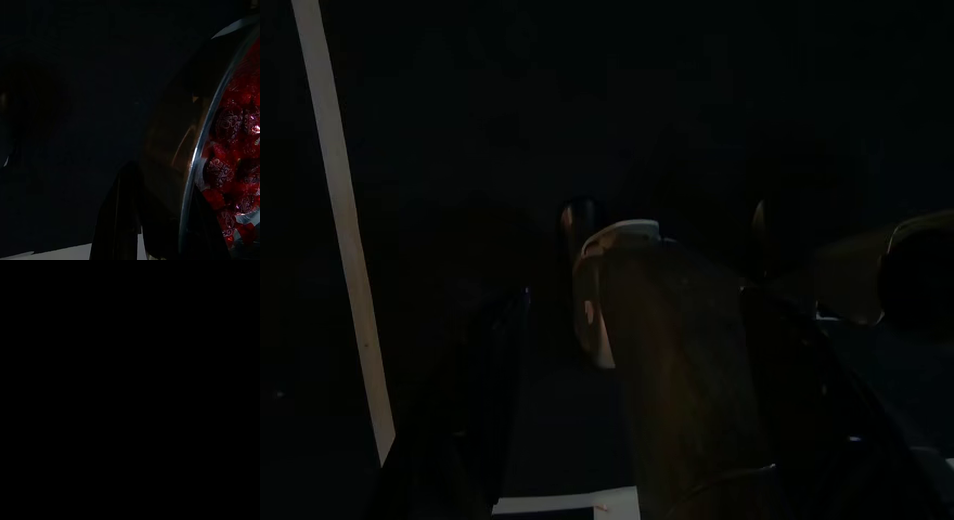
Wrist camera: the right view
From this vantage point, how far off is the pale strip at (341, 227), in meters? About 0.577m
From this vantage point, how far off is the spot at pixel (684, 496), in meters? About 0.097m
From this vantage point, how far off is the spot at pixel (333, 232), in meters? About 0.576m
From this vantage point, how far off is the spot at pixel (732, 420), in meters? About 0.104m
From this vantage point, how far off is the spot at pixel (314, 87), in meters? About 0.538m
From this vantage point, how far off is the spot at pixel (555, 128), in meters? About 0.582m
